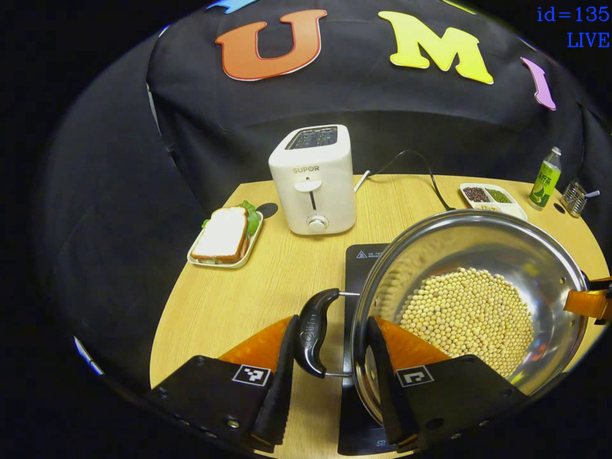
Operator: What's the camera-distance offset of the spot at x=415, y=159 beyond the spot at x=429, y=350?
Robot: about 0.395 metres
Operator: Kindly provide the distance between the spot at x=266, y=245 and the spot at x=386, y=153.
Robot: about 0.398 metres
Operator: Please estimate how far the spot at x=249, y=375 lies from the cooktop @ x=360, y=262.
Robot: about 0.195 metres
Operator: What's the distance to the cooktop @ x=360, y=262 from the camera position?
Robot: about 0.235 metres
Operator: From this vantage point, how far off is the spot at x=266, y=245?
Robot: about 0.348 metres
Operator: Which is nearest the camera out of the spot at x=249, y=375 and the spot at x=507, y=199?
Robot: the spot at x=249, y=375
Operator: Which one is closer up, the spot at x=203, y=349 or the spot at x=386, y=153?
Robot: the spot at x=203, y=349
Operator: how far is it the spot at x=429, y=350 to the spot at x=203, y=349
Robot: about 0.279 metres
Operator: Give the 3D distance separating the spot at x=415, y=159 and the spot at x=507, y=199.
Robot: about 0.279 metres
